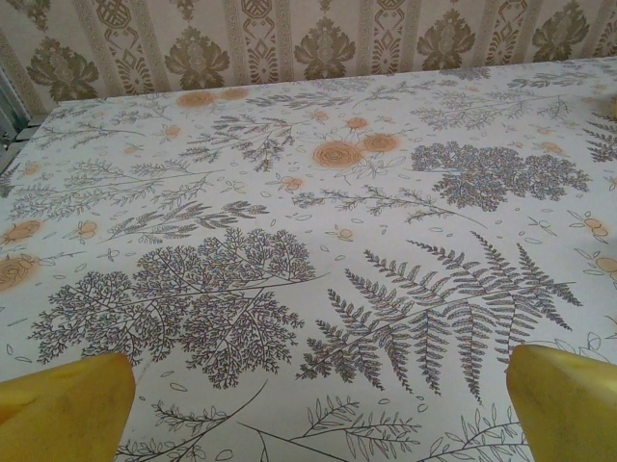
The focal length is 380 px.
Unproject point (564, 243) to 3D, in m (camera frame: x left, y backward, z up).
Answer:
(-0.160, -0.235, -0.007)

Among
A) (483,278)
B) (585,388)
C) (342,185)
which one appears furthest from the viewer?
(342,185)

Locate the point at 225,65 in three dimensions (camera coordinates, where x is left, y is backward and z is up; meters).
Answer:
(0.097, -0.418, 0.186)

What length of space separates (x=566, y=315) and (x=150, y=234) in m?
0.25

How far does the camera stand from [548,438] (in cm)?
8.1

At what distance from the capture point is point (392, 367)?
180 millimetres

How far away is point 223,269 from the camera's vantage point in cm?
22.7

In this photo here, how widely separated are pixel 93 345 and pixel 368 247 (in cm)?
16.3

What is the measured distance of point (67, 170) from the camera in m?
0.31

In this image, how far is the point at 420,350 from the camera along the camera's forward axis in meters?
0.19

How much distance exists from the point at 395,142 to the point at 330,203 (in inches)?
3.93

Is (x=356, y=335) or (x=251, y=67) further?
(x=251, y=67)

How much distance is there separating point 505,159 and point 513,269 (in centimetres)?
12.0

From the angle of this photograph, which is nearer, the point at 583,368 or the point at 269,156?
the point at 583,368

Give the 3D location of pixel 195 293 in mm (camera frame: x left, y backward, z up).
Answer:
(67, -216, -35)

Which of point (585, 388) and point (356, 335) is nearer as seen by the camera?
point (585, 388)

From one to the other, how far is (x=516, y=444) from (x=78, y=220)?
0.29 metres

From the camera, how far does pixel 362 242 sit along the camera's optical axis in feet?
0.79

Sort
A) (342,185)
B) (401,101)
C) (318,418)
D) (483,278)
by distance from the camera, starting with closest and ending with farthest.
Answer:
(318,418) < (483,278) < (342,185) < (401,101)

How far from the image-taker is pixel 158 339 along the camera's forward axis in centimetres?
19.5

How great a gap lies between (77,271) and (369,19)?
372mm

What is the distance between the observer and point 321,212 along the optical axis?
0.862 feet

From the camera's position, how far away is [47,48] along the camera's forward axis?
382 mm
